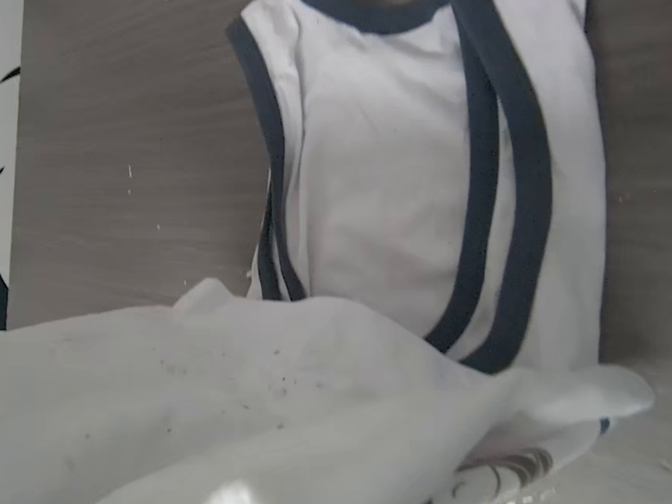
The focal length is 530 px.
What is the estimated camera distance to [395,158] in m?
0.323

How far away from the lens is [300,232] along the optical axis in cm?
36.0

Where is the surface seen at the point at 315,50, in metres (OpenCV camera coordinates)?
(-0.016, -0.127, 0.354)

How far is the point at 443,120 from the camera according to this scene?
0.305 metres

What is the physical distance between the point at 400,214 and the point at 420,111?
0.188ft

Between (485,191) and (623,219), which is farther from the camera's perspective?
(485,191)

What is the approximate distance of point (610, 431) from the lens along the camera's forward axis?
0.255 meters

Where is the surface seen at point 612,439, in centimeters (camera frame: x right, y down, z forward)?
(12.5, 8.1, 25.4)

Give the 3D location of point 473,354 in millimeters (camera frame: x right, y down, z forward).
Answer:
(69, 50, 278)

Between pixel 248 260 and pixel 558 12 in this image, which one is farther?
pixel 248 260

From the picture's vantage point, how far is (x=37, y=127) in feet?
2.000

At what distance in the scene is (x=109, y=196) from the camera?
511mm

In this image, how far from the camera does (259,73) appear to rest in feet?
1.223

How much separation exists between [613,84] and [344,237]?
0.163m

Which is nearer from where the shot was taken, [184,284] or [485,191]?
[485,191]

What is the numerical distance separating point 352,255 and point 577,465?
160mm

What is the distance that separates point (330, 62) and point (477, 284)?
6.58 inches

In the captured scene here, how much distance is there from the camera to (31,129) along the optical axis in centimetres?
61.7

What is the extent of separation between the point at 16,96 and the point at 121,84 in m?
0.293

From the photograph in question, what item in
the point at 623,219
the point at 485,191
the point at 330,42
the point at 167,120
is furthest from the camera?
the point at 167,120

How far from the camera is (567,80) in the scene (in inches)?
10.49

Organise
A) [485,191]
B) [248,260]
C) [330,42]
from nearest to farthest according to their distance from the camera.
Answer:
[485,191], [330,42], [248,260]

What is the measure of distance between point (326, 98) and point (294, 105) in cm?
2.5
